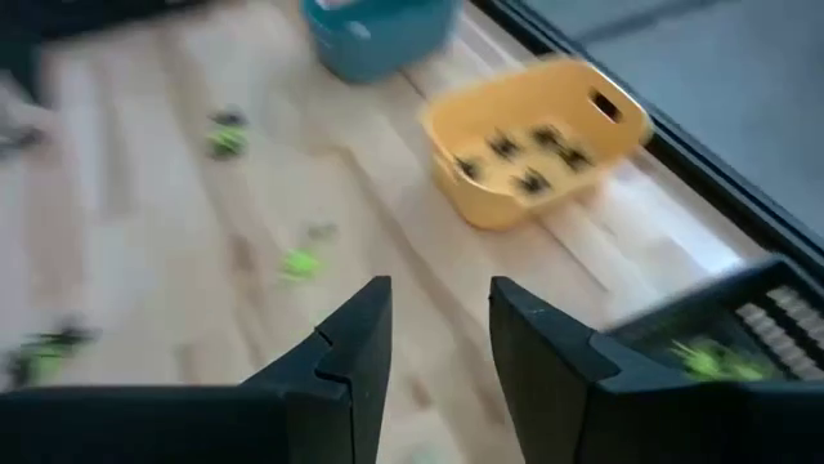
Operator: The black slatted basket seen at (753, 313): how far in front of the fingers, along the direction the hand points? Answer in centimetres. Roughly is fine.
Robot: 13
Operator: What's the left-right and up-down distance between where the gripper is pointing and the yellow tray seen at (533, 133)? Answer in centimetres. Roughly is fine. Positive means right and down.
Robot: (+10, +0)
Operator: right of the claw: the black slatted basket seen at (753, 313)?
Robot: yes
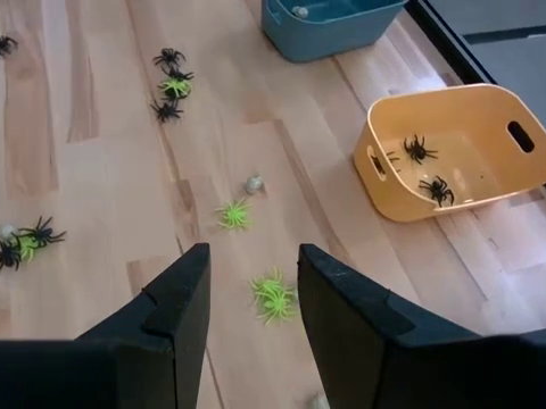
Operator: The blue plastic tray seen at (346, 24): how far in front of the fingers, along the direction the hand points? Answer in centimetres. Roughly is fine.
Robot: 32
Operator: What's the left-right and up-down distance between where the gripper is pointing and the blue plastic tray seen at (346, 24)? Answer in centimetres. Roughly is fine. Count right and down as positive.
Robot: (+11, -9)
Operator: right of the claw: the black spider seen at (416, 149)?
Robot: yes
